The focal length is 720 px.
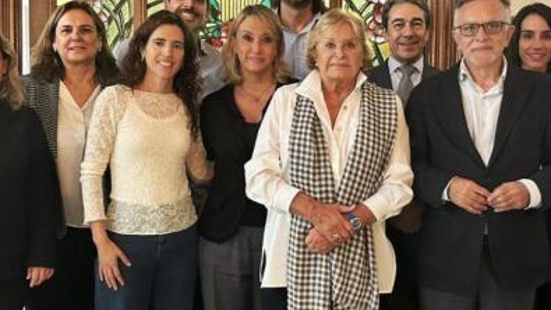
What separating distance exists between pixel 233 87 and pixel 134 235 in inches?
23.6

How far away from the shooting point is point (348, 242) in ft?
7.06

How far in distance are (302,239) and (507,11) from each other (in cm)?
92

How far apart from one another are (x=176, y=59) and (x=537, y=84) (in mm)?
1152

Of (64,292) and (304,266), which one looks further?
(64,292)

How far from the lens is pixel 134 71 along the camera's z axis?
2.42 meters

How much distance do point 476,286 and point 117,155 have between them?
3.91 ft

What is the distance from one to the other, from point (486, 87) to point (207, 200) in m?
0.98

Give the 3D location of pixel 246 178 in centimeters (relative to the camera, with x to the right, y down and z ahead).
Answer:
(-9, 7, 225)

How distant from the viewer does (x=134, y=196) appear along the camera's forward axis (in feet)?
7.57

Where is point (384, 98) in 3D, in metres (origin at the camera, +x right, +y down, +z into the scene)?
(0.34, -0.18, 2.24)

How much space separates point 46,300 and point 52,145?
0.54 m

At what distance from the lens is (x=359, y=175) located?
7.08 feet

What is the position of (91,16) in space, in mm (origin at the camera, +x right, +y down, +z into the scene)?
(-651, -491, 2566)

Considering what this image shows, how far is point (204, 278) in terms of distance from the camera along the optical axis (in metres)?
2.43

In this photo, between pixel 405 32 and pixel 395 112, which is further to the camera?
pixel 405 32

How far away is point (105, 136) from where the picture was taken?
2320 millimetres

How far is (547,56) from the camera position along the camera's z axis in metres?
2.62

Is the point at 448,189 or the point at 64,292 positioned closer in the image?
the point at 448,189

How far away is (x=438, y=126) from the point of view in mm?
2202

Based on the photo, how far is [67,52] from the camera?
8.27 ft
